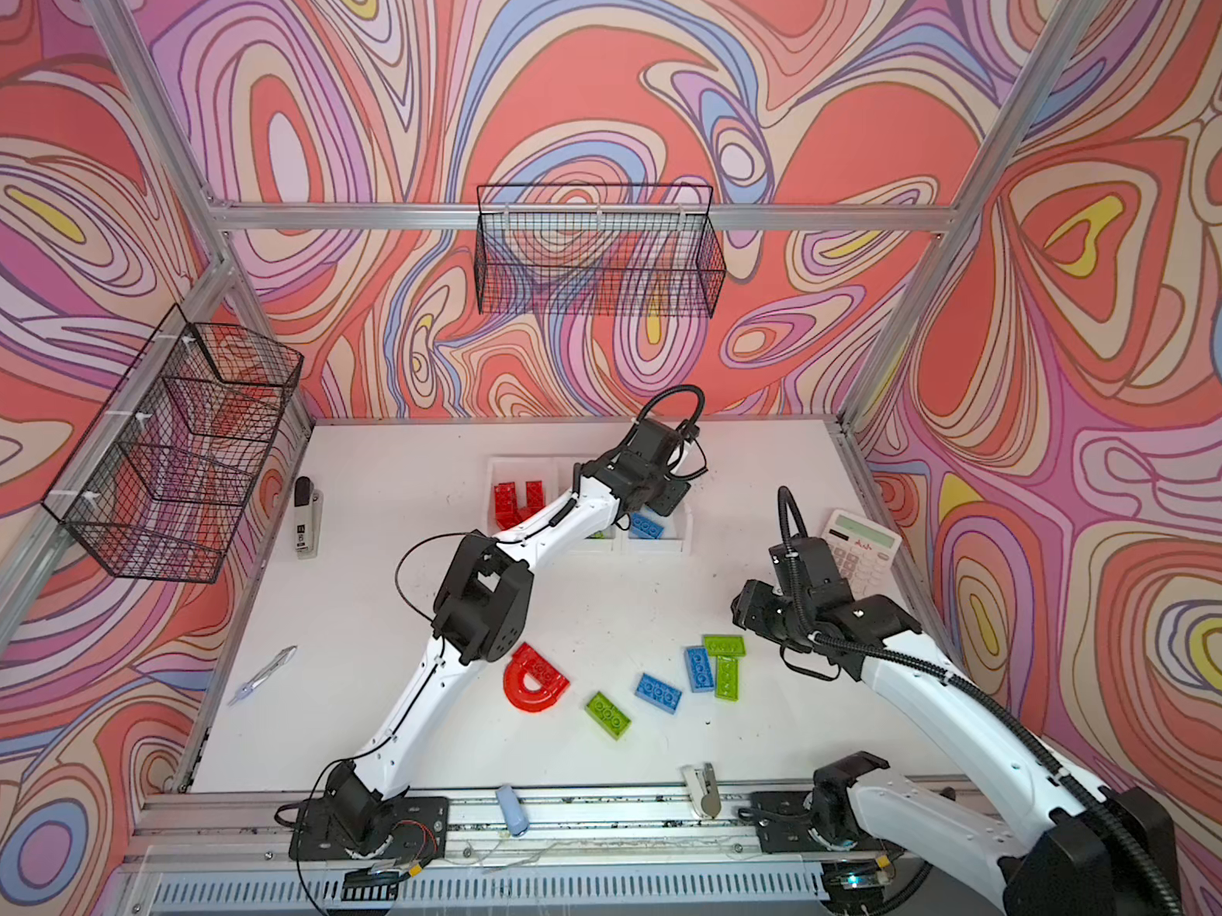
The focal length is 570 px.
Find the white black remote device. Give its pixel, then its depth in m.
(308, 501), 1.041 m
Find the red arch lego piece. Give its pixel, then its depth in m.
(531, 684), 0.865 m
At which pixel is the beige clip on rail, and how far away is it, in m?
(704, 797), 0.753 m
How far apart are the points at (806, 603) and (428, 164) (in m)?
0.833
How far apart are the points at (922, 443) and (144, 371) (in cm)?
125.7
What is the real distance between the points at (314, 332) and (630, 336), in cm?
62.0
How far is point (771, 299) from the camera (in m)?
1.076
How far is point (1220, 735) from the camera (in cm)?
57.0
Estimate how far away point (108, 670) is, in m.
0.715
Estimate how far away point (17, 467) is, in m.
0.598
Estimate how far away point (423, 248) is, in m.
0.994
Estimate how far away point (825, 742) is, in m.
0.833
